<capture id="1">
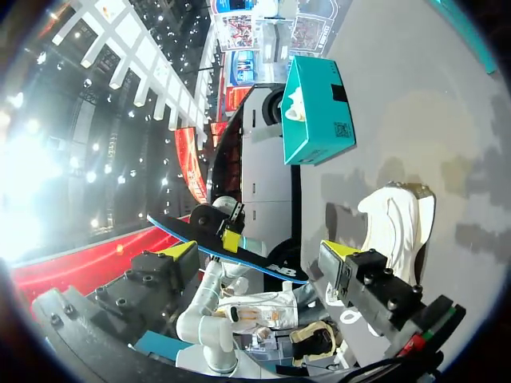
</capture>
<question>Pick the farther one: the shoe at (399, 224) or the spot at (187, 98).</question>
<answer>the spot at (187, 98)</answer>
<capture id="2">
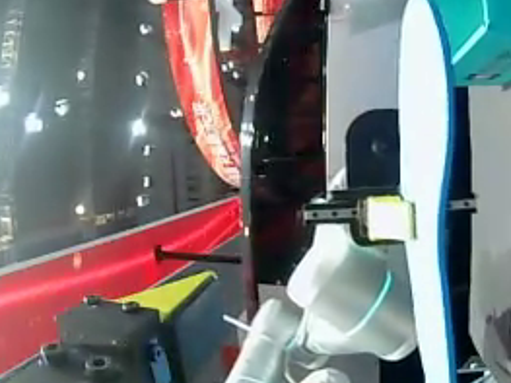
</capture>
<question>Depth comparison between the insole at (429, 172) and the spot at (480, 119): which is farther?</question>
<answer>the spot at (480, 119)</answer>
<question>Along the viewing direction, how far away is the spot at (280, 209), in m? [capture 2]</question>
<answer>2.92 m</answer>
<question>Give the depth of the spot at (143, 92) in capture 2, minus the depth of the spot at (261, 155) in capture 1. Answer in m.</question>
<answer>3.61 m</answer>
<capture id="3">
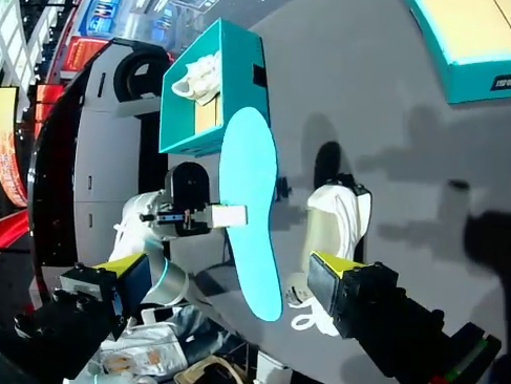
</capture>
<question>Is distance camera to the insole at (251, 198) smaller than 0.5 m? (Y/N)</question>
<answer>Y</answer>
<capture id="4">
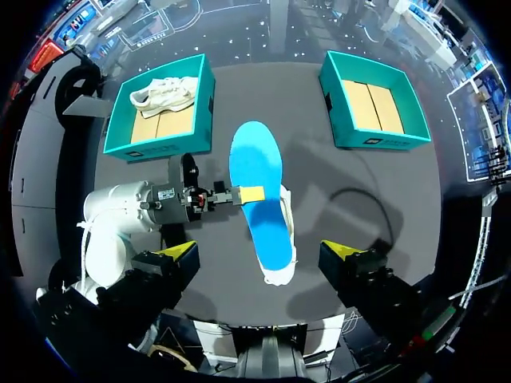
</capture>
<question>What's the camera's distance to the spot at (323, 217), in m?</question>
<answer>0.48 m</answer>
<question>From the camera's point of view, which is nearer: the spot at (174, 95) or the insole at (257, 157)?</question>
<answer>the insole at (257, 157)</answer>
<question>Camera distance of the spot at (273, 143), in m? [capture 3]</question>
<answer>0.24 m</answer>
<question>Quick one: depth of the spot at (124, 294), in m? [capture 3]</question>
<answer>0.07 m</answer>
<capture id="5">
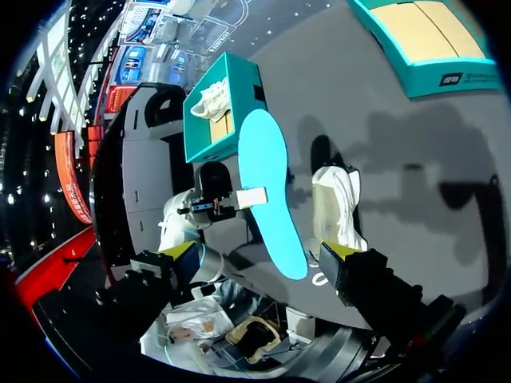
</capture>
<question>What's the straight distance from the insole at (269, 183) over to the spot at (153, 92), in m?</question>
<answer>3.07 m</answer>
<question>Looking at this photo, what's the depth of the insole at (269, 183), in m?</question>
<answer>0.23 m</answer>
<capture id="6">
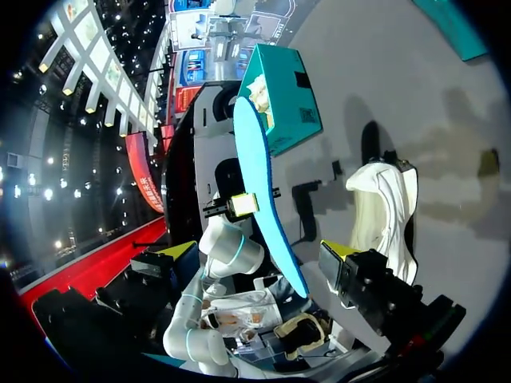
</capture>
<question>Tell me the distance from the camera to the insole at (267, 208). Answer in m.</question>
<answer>0.17 m</answer>
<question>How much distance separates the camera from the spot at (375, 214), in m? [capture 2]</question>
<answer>0.24 m</answer>
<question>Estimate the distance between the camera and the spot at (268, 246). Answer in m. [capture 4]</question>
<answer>0.26 m</answer>
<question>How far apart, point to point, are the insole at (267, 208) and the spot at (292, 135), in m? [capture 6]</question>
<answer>0.33 m</answer>
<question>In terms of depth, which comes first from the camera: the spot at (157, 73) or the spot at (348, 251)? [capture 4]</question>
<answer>the spot at (348, 251)</answer>
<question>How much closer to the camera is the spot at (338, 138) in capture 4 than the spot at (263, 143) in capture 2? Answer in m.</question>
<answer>2.37 m</answer>
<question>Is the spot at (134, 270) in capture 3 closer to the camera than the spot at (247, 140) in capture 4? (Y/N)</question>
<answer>Y</answer>
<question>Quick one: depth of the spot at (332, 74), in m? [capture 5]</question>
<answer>0.33 m</answer>
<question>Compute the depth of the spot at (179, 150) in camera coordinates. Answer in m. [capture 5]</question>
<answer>2.50 m</answer>
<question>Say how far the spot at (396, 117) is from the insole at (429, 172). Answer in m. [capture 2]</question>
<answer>0.13 m</answer>
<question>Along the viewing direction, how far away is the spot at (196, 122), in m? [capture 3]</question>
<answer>0.77 m</answer>
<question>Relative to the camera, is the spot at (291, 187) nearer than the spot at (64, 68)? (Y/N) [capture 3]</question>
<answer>Y</answer>
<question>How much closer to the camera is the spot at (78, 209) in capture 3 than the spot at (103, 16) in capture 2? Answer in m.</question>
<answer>3.67 m</answer>
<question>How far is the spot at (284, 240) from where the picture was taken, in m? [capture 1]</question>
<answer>2.70 m</answer>
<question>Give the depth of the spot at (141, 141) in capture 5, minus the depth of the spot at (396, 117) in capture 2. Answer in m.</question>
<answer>1.72 m</answer>
